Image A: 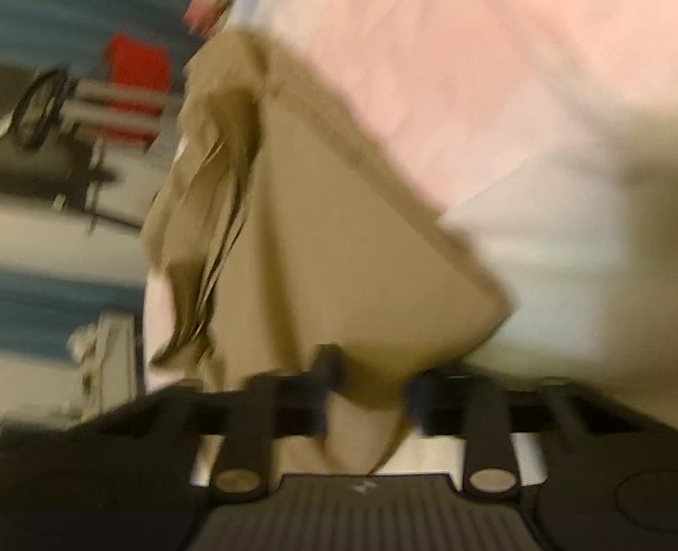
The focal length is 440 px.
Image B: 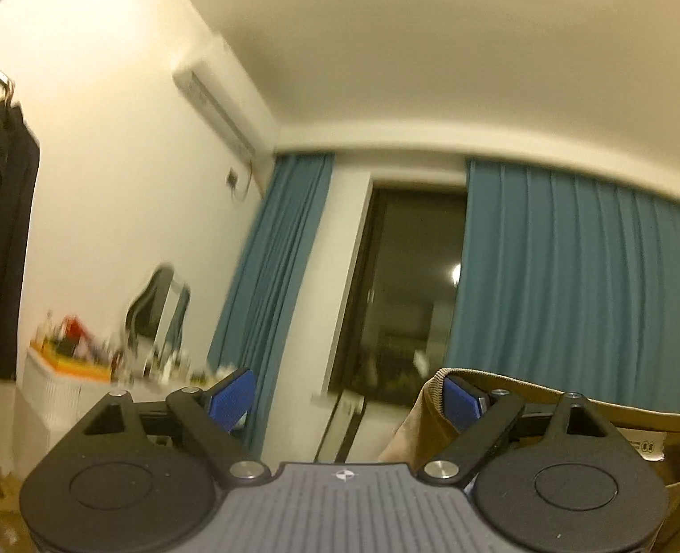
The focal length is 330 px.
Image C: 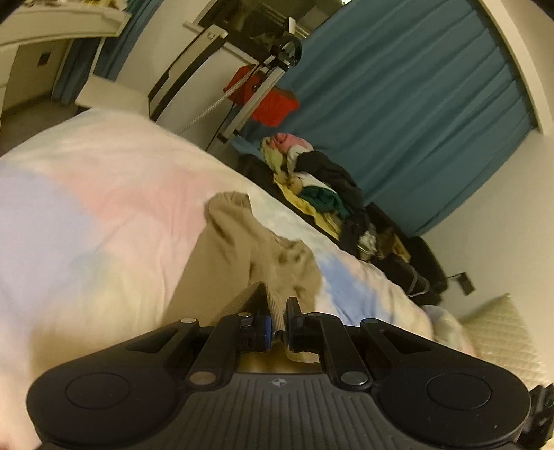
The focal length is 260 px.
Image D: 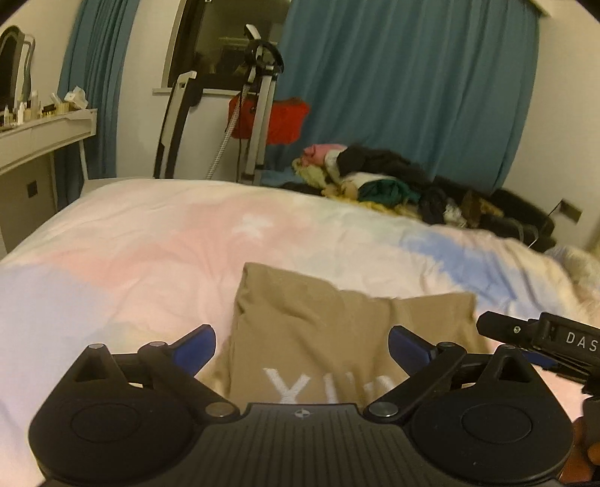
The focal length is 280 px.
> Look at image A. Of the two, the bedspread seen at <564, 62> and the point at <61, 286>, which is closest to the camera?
the bedspread seen at <564, 62>
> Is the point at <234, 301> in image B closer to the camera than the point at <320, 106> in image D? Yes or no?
no
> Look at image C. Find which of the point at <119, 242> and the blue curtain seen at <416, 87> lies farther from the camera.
the blue curtain seen at <416, 87>
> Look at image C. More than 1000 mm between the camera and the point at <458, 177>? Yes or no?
yes
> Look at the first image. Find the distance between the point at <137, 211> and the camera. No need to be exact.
1688 mm
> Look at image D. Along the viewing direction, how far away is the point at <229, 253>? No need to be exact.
363 mm
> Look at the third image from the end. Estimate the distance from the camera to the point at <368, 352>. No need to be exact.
1920 mm
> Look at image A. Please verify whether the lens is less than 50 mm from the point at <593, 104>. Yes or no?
no
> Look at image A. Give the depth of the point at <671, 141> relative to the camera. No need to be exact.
74 mm
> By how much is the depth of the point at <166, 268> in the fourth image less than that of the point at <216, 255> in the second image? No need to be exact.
1580 mm
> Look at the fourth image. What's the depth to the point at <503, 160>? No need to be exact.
1555 mm
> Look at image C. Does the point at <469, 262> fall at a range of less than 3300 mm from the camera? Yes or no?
yes
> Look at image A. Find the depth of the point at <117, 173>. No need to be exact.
1562 mm
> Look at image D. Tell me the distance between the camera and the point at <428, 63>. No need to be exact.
1208 mm
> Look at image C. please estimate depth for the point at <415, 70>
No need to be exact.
1197 mm
